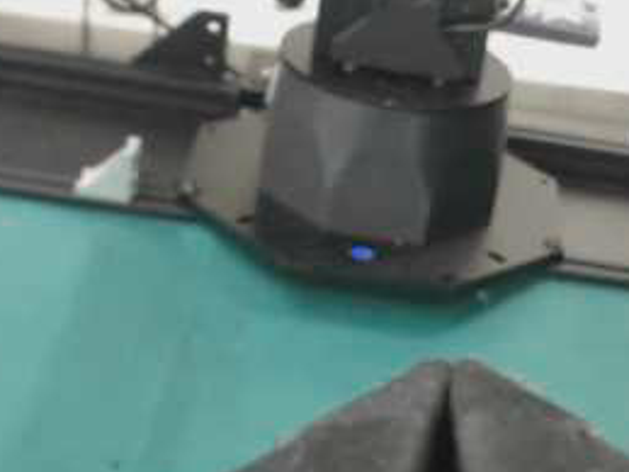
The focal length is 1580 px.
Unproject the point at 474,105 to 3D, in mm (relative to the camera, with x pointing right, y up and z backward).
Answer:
(77, 62, -760)

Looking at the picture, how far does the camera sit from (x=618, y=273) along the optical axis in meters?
0.805

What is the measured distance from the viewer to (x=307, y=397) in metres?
0.685

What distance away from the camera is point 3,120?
885 millimetres

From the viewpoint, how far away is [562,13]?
124.3 centimetres

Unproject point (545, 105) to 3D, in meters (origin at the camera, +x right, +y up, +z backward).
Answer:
(0.168, 0.095, -1.149)

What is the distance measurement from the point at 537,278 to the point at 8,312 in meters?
0.264

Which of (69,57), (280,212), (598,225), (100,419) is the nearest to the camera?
(100,419)

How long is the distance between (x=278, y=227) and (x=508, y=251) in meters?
0.115

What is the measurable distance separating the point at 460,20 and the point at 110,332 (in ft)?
0.722

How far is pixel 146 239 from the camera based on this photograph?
31.12 inches

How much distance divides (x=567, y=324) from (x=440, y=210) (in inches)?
3.31

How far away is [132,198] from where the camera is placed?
815mm

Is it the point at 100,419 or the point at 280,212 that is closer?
the point at 100,419

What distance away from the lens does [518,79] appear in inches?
44.93

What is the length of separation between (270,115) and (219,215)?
0.189ft

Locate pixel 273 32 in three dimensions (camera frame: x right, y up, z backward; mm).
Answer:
(-28, 142, -1130)

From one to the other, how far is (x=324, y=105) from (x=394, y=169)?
0.147 feet

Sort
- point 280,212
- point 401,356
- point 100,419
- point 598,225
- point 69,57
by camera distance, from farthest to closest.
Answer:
point 69,57
point 598,225
point 280,212
point 401,356
point 100,419

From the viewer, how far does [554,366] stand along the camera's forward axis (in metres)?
0.732

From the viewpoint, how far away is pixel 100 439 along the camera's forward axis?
63.9cm
